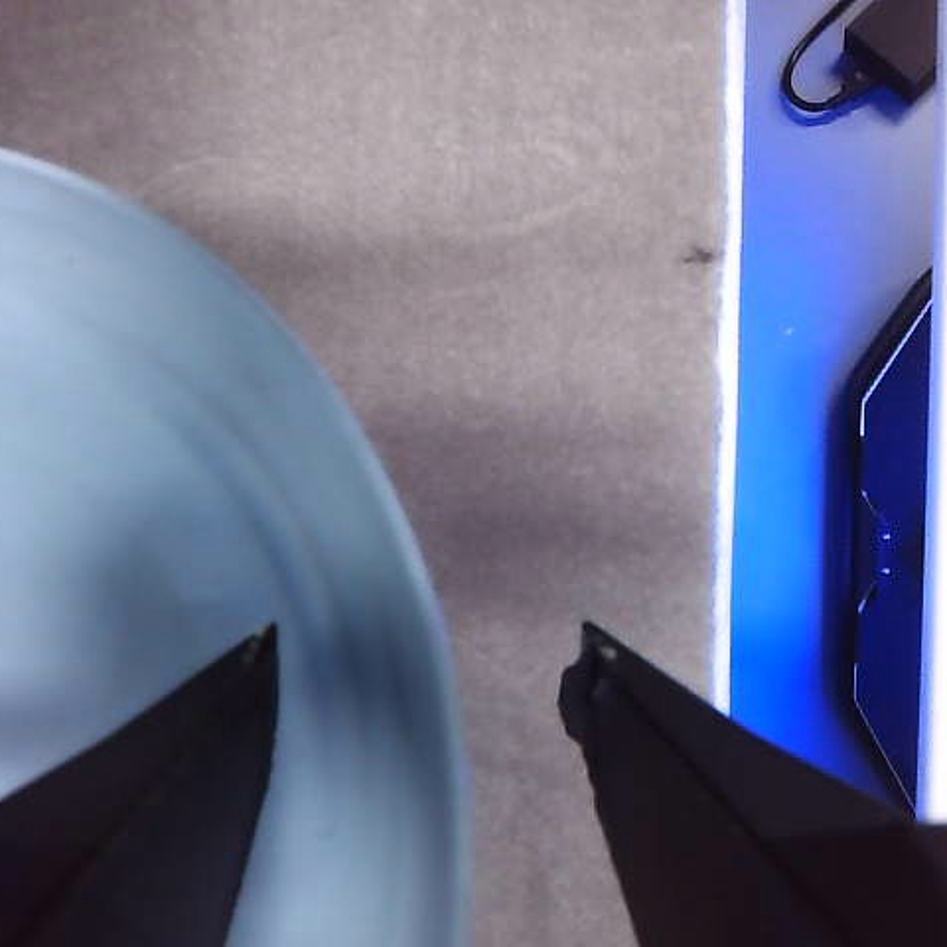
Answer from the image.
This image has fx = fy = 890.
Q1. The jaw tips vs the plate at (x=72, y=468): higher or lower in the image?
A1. The jaw tips are lower in the image.

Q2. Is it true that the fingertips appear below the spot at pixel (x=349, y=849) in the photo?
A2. Nope.

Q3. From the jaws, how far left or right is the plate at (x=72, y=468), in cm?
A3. Around 6.9 cm left.

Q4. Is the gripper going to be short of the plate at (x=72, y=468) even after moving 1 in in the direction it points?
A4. Yep

